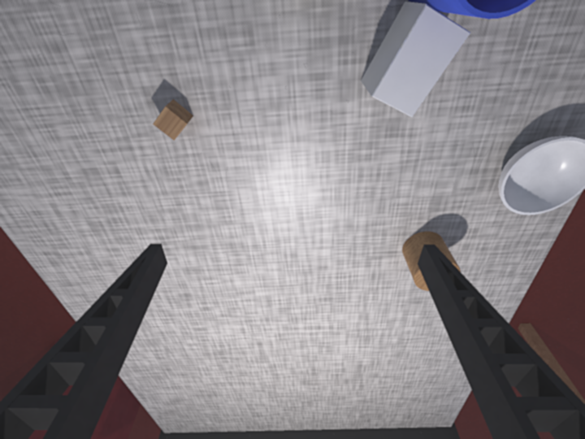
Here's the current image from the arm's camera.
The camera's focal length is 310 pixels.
**Question:** Tell me if the box seen at column 413, row 57 is nearer to the camera than 20 in.
**Answer:** yes

**Question:** Say the depth of the block seen at column 173, row 119.
**Answer:** 12.2 in, roughly.

**Question:** Depth to the cylinder seen at column 414, row 250, please.
**Answer:** It's about 16.1 in away.

**Question:** From where this photo was taken, how far away is the bowl seen at column 543, row 176?
**Answer:** Roughly 14.5 in.

**Question:** Need the farther of the spot at pixel column 572, row 238 and the spot at pixel column 95, row 283 from the camera.
**Answer:** The farther one is the spot at pixel column 572, row 238.

**Question:** Compared with the spot at pixel column 62, row 237, is the spot at pixel column 269, row 102 closer to the camera?
**Answer:** yes

**Question:** the spot at pixel column 562, row 234 further than 130 in from cam
**Answer:** no

